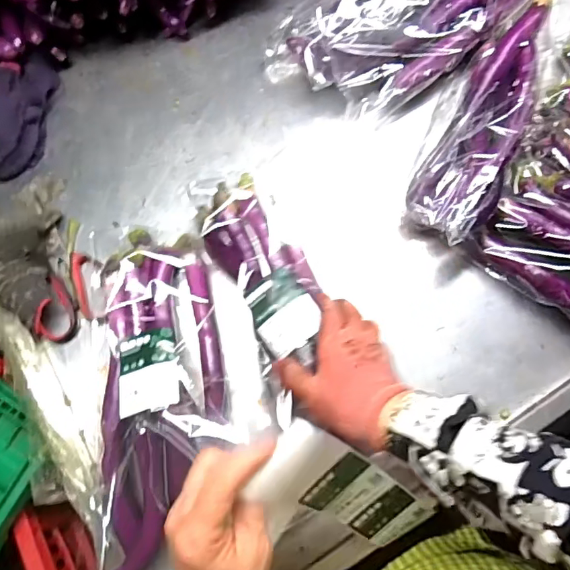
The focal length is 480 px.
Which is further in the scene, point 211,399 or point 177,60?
point 177,60

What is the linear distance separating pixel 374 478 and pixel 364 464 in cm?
2.6

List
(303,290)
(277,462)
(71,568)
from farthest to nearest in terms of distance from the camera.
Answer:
(71,568) → (303,290) → (277,462)

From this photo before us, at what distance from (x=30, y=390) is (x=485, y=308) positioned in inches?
20.06

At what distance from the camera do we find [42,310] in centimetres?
55.1

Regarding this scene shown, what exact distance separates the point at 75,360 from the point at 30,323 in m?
0.07

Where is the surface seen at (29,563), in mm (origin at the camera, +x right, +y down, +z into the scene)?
(-285, 311, 583)

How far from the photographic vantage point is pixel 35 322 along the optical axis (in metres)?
0.55

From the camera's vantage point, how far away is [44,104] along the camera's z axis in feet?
2.11

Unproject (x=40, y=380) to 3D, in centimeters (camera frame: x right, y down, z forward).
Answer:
(-26.5, 10.3, 55.2)

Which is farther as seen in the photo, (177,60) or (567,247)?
(177,60)

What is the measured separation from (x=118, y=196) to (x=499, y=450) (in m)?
0.51

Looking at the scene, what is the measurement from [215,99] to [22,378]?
1.347 ft

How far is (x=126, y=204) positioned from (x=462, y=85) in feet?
1.49

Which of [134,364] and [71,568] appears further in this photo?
[71,568]

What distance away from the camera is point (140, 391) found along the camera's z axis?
1.604ft

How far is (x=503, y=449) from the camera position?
1.181 ft

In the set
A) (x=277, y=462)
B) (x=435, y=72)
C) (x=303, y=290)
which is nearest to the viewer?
(x=277, y=462)

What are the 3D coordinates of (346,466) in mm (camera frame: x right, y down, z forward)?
(51, 148, 405)

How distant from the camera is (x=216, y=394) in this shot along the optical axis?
0.52 meters

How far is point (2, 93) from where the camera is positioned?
607 millimetres

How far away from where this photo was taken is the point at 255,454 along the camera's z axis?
34.0cm

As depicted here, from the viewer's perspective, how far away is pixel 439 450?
1.195 feet
